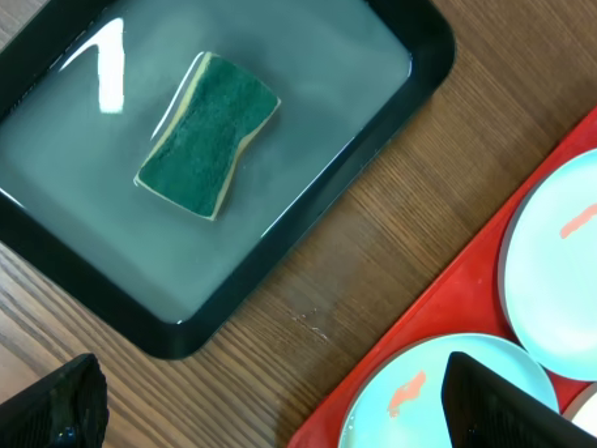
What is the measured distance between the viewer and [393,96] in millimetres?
299

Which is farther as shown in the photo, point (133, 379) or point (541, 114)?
point (541, 114)

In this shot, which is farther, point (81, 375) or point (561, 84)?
point (561, 84)

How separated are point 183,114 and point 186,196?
1.95 inches

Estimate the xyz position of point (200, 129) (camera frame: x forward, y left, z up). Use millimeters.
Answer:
(248, 58, 55)

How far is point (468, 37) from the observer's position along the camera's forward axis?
311 millimetres

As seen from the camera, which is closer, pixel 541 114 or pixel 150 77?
pixel 150 77

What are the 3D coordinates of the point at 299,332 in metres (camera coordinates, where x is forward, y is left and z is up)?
(0.309, -0.001, -0.079)

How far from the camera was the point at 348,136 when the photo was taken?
0.297m

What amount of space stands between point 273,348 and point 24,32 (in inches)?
9.66

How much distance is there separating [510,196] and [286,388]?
223mm

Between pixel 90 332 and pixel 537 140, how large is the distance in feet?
1.166

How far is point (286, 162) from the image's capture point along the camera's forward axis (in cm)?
28.9

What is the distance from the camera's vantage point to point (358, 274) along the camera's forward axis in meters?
0.314

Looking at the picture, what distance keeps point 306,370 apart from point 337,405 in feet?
0.119

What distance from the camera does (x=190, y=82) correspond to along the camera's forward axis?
25.2cm

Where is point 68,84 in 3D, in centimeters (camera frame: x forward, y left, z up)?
(25.3, 14.2, 8.6)

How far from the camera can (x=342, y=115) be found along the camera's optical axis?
294mm

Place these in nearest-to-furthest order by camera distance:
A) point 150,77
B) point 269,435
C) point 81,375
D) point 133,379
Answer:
1. point 81,375
2. point 150,77
3. point 133,379
4. point 269,435

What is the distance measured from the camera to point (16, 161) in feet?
0.824

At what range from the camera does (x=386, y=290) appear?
32.0cm

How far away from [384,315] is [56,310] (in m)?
0.231

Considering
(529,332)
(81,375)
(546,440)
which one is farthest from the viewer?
(529,332)
